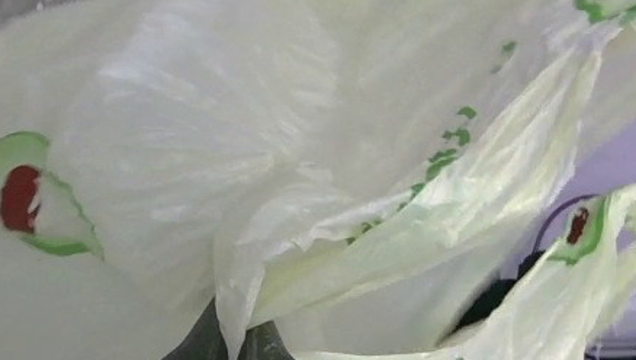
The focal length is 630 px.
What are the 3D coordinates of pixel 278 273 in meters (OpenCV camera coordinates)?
(-0.009, 0.021, 0.136)

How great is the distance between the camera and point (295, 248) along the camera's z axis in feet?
0.448

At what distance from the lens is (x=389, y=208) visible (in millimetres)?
145

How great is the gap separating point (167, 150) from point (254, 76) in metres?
0.037

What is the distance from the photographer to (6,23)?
1.219 feet

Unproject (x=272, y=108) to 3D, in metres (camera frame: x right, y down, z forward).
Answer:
(-0.014, -0.021, 0.186)

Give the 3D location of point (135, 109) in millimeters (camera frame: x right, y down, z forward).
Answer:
(-51, -20, 174)

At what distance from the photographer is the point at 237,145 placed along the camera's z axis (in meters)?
0.176

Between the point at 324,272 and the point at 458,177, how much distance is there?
41mm

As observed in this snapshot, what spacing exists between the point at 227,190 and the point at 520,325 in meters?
0.112

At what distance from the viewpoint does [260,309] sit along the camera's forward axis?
12.9 cm

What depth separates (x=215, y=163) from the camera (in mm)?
172

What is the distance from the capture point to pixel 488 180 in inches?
6.20

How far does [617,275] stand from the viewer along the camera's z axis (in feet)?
0.780

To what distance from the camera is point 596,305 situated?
0.743 feet

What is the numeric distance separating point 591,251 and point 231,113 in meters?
0.138
